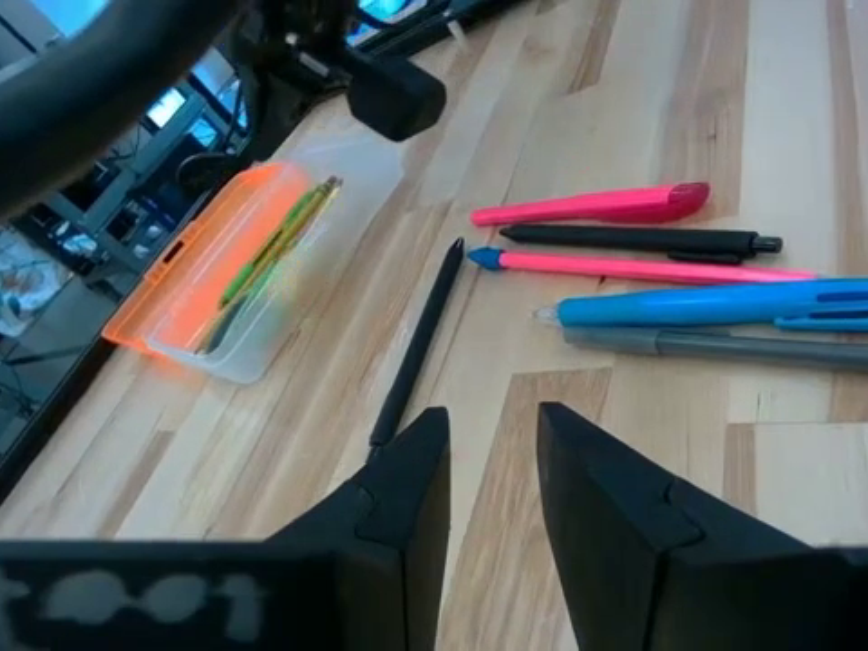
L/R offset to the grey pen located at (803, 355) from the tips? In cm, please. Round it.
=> Right 10 cm
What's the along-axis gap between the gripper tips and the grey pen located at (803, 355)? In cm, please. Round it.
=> 8 cm
